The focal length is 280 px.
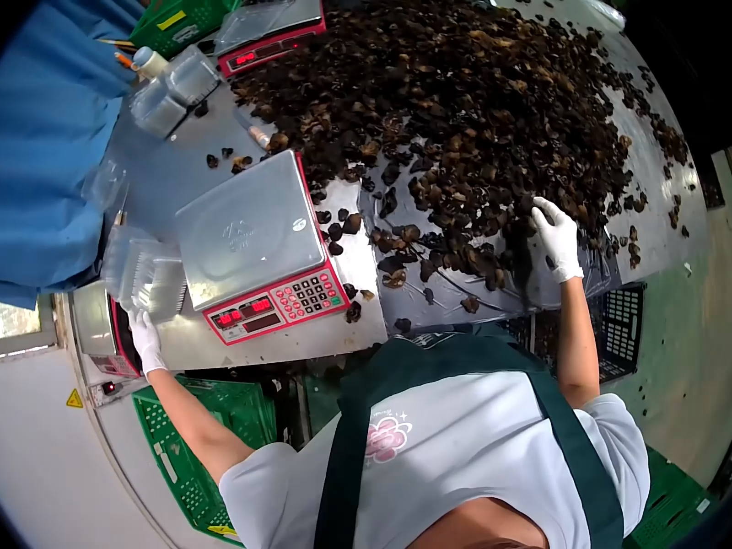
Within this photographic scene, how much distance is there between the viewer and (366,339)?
21.37 inches

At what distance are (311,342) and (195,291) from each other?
26.0 centimetres

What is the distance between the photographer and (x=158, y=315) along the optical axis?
0.503 m

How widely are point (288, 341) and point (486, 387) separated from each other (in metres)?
0.426

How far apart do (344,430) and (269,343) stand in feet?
1.246

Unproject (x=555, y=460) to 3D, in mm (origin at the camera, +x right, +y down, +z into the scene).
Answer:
(155, 151, 152)

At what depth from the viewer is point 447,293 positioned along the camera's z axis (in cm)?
52.6

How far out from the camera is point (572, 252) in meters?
0.357

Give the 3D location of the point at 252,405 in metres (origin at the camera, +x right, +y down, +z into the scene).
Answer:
(-0.312, 0.356, 0.667)

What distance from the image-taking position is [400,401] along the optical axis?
0.248 m

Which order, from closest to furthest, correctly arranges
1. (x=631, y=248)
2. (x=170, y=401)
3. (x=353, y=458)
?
(x=353, y=458), (x=170, y=401), (x=631, y=248)

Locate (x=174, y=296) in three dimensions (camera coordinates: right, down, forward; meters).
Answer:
(-0.448, 0.049, 0.547)

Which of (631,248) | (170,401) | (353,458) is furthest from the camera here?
(631,248)

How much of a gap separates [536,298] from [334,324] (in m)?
0.419

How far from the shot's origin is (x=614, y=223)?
46.8cm

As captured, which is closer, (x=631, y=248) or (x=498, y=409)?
(x=498, y=409)

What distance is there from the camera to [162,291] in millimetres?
497

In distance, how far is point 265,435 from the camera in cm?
67.8

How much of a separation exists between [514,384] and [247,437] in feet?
2.135

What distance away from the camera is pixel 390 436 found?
0.735ft

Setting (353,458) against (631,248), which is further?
(631,248)

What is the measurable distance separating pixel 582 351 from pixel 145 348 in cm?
76.8
